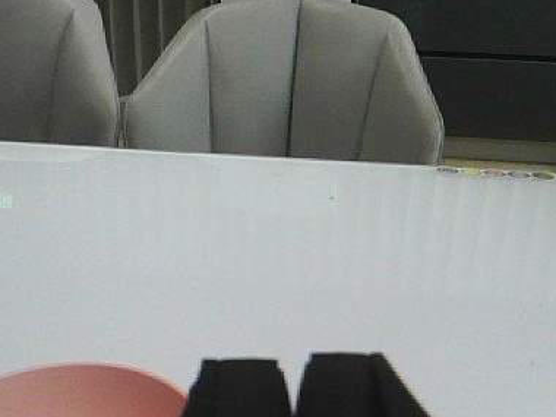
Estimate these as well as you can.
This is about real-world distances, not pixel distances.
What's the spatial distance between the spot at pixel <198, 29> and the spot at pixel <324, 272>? 0.677 metres
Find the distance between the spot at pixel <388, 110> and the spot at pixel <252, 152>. 0.237 metres
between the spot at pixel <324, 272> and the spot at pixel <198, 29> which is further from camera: the spot at pixel <198, 29>
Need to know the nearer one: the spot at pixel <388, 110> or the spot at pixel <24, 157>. the spot at pixel <24, 157>
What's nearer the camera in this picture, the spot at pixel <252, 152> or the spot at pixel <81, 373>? the spot at pixel <81, 373>
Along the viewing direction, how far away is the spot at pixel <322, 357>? 0.118 metres
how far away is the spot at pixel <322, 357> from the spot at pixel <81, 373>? 0.274 metres
